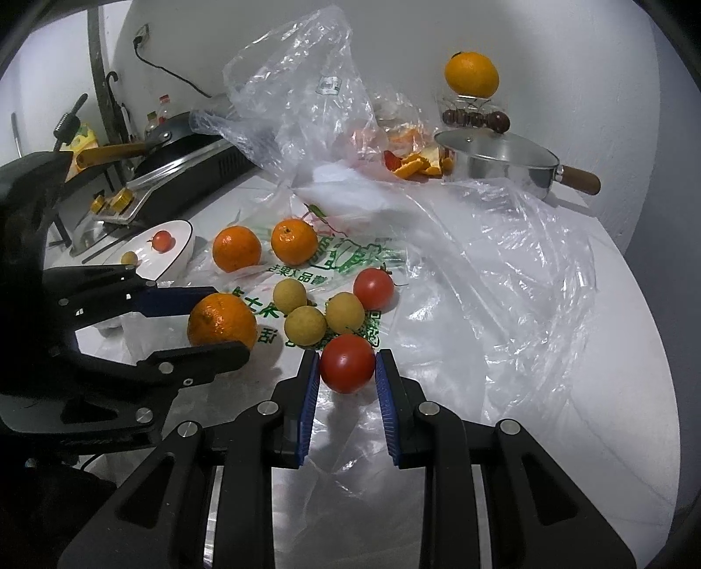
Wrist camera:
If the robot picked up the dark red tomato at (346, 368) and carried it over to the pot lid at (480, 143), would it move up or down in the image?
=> Up
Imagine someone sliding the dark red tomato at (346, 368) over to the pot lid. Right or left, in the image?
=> Right
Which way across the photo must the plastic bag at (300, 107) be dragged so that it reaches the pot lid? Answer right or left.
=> Right
